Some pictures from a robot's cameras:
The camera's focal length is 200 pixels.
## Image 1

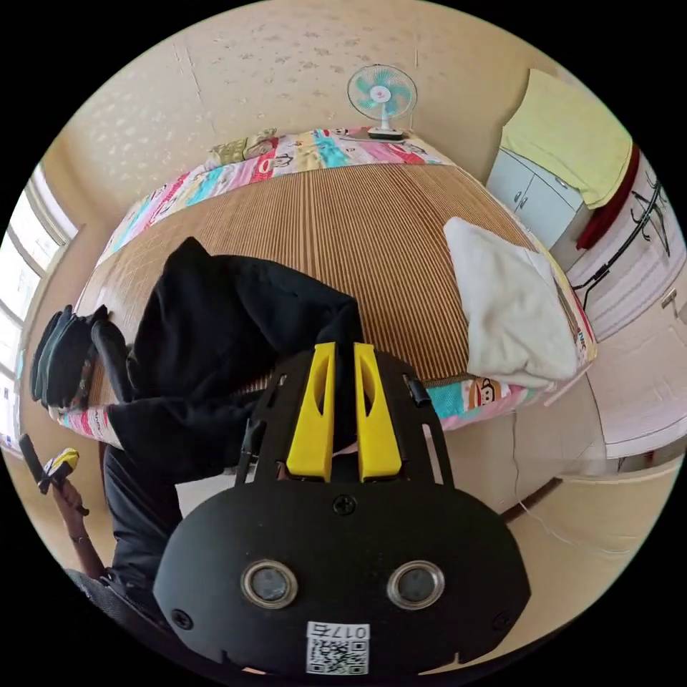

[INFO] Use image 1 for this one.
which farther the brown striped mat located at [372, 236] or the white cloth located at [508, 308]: The brown striped mat.
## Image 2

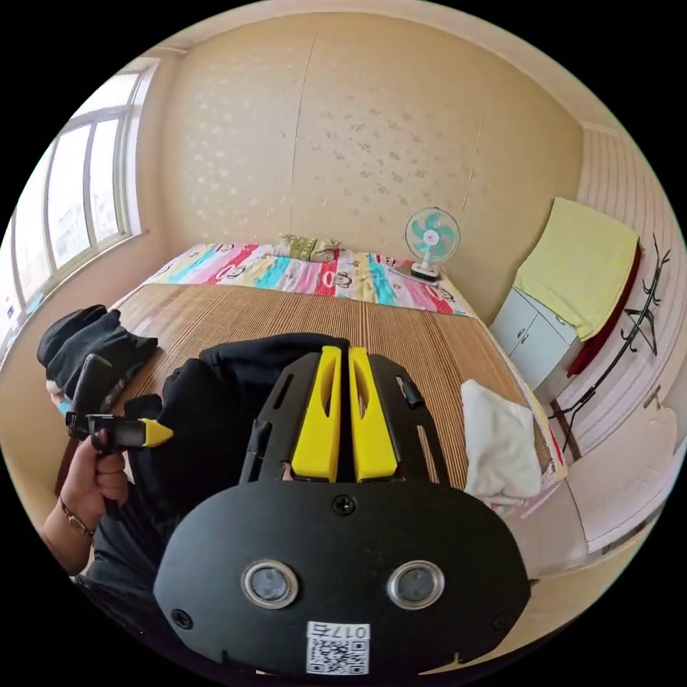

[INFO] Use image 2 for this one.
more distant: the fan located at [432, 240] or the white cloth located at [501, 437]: The fan.
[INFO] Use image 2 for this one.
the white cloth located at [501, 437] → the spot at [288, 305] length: 102.2 centimetres.
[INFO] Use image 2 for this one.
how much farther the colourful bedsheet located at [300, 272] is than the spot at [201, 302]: 37.2 centimetres.
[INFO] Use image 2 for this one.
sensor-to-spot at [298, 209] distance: 139.1 centimetres.
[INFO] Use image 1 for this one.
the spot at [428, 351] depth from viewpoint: 34.6 centimetres.
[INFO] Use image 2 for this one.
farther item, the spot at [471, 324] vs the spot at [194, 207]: The spot at [194, 207].
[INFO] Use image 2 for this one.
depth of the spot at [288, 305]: 95.5 centimetres.
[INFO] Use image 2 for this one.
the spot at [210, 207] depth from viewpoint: 131.5 centimetres.
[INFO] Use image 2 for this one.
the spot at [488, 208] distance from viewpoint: 124.0 centimetres.
